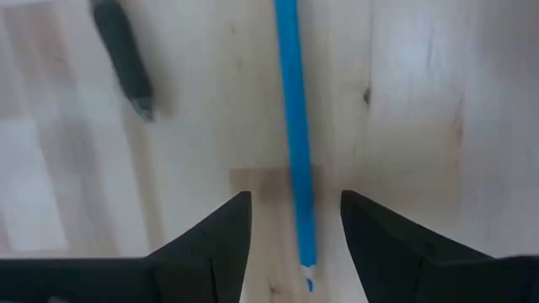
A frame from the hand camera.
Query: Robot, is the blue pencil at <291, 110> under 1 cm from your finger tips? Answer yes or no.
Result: No.
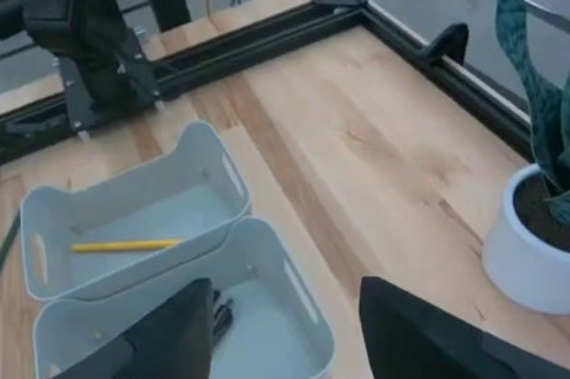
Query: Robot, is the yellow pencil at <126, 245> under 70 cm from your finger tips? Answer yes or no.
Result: Yes.
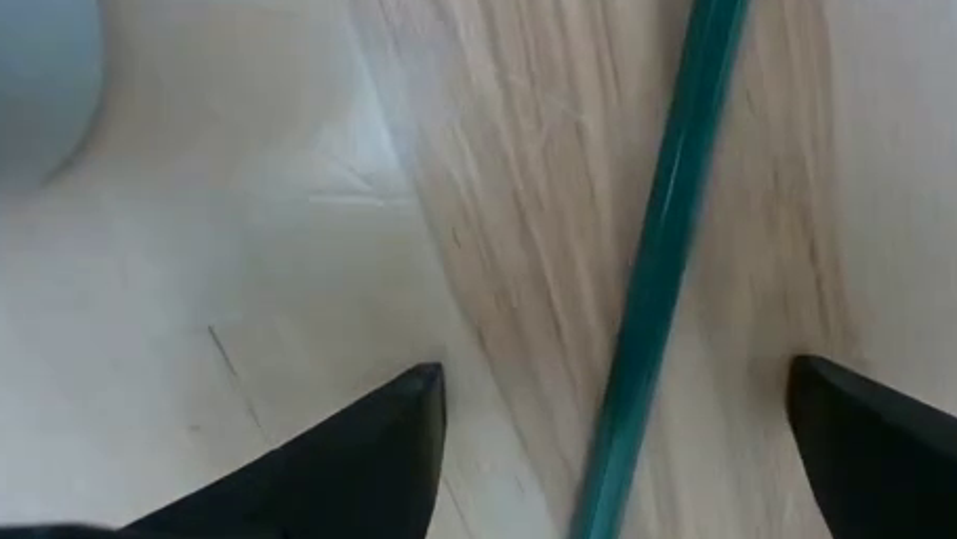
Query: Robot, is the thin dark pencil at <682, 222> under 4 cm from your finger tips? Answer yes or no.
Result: Yes.
